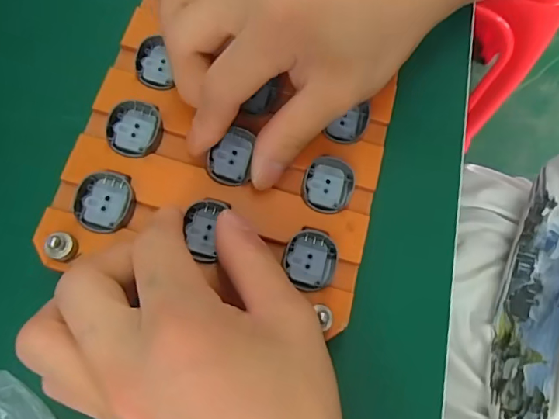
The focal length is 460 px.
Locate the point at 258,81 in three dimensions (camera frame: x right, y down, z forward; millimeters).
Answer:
(-9, -54, 193)

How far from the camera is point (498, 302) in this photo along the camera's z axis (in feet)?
1.022

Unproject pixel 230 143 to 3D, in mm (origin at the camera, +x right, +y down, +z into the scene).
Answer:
(-25, -33, 231)

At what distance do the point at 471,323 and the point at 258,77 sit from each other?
0.244 meters

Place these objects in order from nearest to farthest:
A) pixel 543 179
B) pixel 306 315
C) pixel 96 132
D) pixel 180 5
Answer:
pixel 306 315
pixel 180 5
pixel 96 132
pixel 543 179

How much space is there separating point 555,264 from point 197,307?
251mm

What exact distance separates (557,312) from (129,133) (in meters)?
0.270

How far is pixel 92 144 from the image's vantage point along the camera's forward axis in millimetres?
228

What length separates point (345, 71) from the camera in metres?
0.198

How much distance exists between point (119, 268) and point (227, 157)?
8.1cm

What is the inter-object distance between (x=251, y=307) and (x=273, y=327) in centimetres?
1.3

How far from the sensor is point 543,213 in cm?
31.1

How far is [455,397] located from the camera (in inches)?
12.08

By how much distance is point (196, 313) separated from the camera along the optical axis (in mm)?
143

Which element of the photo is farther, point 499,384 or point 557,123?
point 557,123

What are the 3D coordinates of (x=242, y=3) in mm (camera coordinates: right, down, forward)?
(-15, -86, 190)

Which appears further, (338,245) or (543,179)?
(543,179)

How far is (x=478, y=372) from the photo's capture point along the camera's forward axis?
309 mm

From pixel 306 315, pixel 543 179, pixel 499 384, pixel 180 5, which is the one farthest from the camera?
pixel 543 179

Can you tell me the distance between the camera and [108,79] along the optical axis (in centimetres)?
24.0

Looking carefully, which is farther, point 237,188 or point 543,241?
point 543,241

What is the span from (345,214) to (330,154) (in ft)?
0.110

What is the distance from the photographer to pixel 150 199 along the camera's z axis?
22.3 centimetres
